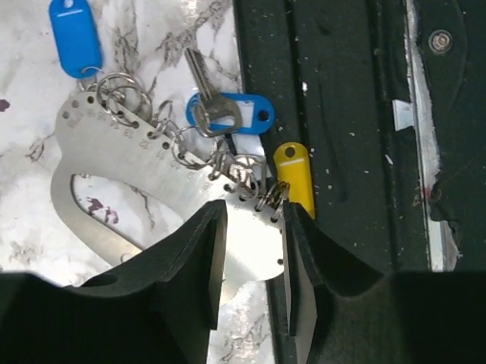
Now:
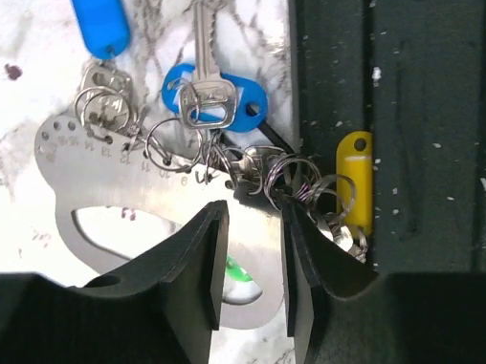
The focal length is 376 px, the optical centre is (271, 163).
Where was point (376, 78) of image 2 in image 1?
[304, 90]
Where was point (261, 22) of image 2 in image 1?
[217, 54]
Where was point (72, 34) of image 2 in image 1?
[59, 70]
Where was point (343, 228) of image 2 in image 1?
hidden
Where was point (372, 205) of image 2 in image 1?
[312, 187]
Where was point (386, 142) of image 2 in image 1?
[317, 135]
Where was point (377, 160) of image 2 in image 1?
[312, 149]
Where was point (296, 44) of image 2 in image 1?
[243, 70]
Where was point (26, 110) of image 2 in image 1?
[13, 136]
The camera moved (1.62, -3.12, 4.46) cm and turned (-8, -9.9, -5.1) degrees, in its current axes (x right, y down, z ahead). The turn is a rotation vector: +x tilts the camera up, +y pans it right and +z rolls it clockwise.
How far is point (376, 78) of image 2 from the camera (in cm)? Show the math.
Same point in image 1: (304, 90)
Lens distortion: small
With the camera's turn undone = (304, 90) rotated by (8, 9.9, 5.1) degrees = (383, 37)
Parallax in y = 37 - 78 = -41 px
Pixels from centre = 37 - 163 = -126 px
Depth = (focal length * move down - pixels from centre * move ahead) / parallax = (376 * (-3.12) - (-126) * 4.46) / (-41) = (-1173.12 - (-561.96)) / (-41) = -611.16 / (-41) = 14.9 cm
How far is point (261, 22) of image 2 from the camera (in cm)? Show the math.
Same point in image 1: (217, 54)
Lens distortion: small
With the camera's turn undone = (217, 54) rotated by (8, 9.9, 5.1) degrees = (294, -6)
Parallax in x = 294 - 261 = 33 px
Pixels from centre = 294 - 271 = 23 px
Depth = (focal length * move right - pixels from centre * move ahead) / parallax = (376 * 1.62 - 23 * 4.46) / 33 = (609.12 - 102.58) / 33 = 506.54 / 33 = 15.3 cm
